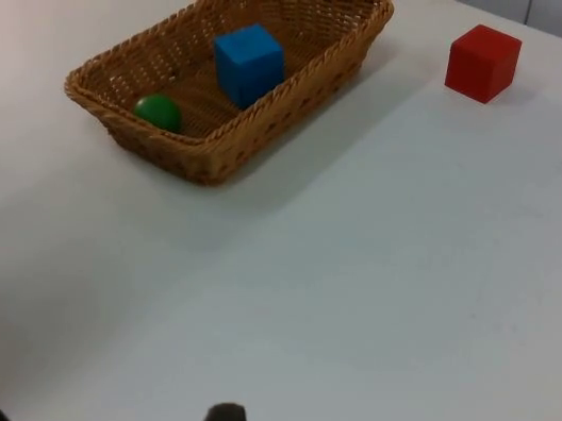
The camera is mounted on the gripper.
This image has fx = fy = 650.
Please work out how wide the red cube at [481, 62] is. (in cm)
Approximately 7.1 centimetres.
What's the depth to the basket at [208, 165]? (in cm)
Approximately 55.4 centimetres.
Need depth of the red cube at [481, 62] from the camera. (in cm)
Approximately 62.4 centimetres.
